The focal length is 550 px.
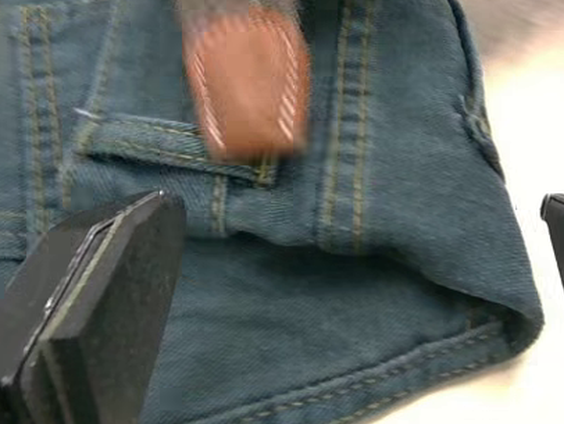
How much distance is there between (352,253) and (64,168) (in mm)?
87

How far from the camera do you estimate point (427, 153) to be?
163 millimetres

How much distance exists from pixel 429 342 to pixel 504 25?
14.0 centimetres

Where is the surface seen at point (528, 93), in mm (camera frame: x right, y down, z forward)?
(99, -47, 208)

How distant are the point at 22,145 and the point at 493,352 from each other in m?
0.158

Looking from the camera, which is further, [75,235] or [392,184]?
[392,184]

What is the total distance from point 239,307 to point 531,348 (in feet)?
0.305

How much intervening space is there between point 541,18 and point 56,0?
19.3cm

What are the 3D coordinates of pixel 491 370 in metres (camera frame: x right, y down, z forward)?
(0.065, 0.050, 0.167)

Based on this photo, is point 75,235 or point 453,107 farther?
point 453,107

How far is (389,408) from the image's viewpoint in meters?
0.163

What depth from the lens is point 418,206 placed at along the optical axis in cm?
15.4

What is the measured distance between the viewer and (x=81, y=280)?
0.221ft

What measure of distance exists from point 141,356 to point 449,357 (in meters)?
0.109

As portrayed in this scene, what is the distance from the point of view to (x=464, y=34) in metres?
0.191

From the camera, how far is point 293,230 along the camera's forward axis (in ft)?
0.497

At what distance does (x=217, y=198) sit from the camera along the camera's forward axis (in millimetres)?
154

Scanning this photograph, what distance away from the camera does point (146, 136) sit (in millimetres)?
160

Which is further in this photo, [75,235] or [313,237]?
[313,237]

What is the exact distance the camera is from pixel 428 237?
151mm

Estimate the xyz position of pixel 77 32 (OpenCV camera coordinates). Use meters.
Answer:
(-0.070, -0.062, 0.193)
